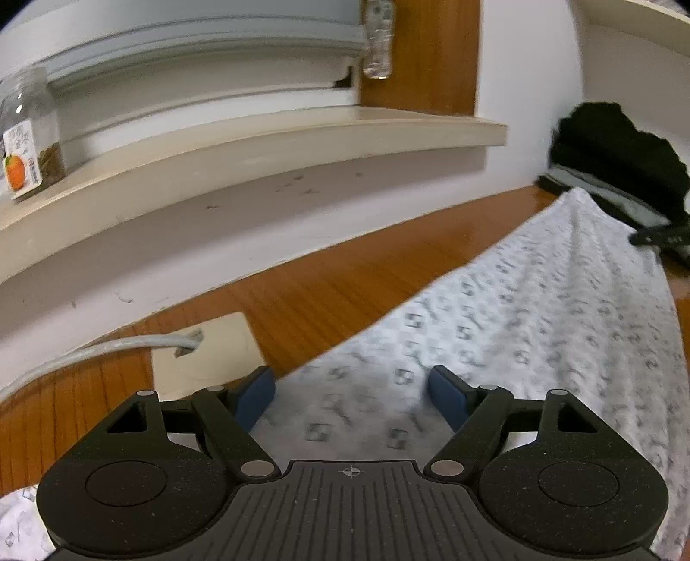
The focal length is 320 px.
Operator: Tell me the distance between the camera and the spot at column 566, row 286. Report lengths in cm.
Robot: 23.4
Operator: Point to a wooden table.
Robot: column 328, row 289
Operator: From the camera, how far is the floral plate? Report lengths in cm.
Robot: Floral plate not visible.
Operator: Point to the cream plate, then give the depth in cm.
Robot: column 207, row 358, 17.1 cm
